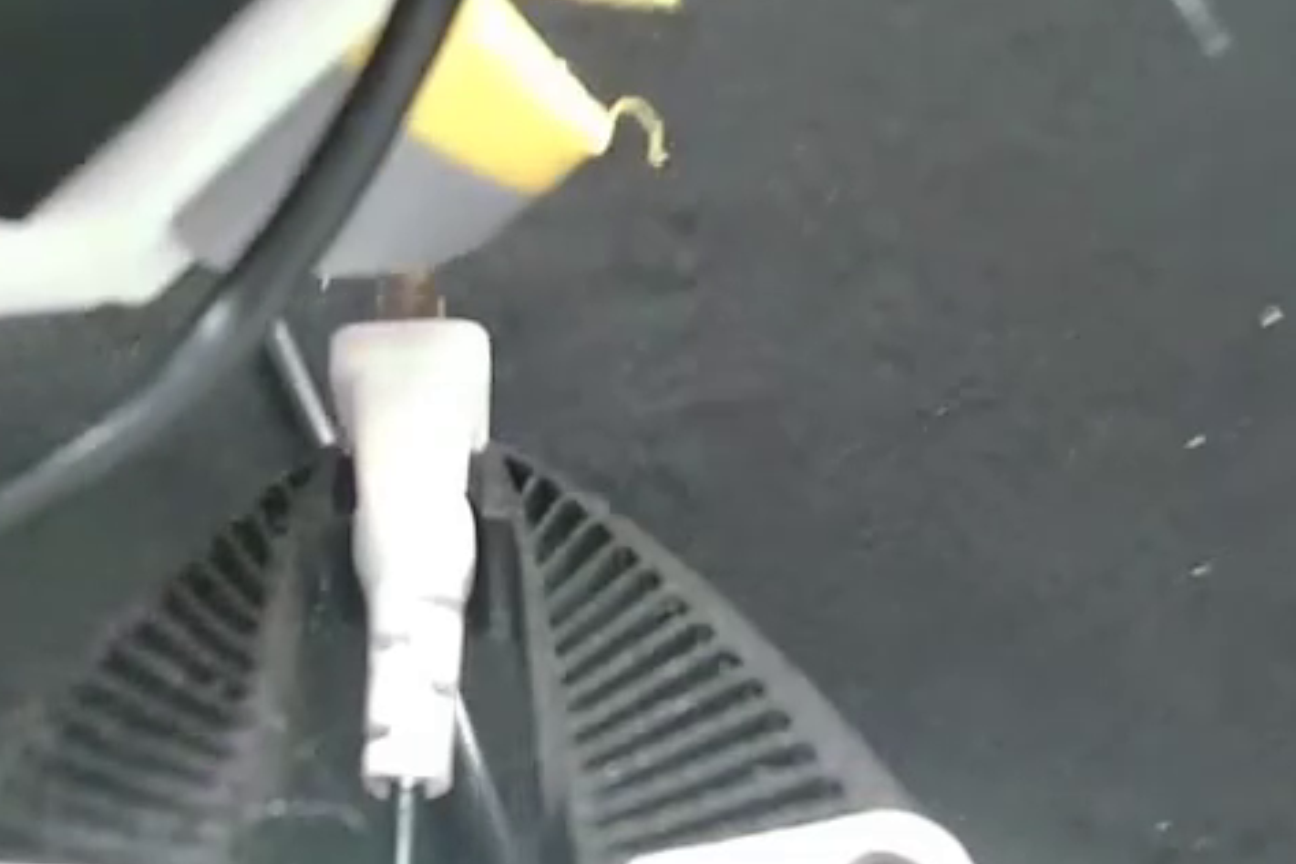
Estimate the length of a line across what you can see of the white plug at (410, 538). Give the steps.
Physical size ≈ 4.0 cm
Edge pixels: (410, 321), (410, 786)
Size in the image = 786 - 321 = 465 px
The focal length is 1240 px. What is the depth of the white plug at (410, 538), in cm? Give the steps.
Depth = focal length × physical size / size in the image = 1240 × 4.0 / 465 = 10.7 cm
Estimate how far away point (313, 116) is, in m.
0.081
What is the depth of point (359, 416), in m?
0.113
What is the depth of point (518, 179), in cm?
9.8
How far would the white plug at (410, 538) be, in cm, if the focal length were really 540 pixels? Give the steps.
Depth = focal length × physical size / size in the image = 540 × 4.0 / 465 = 4.6 cm
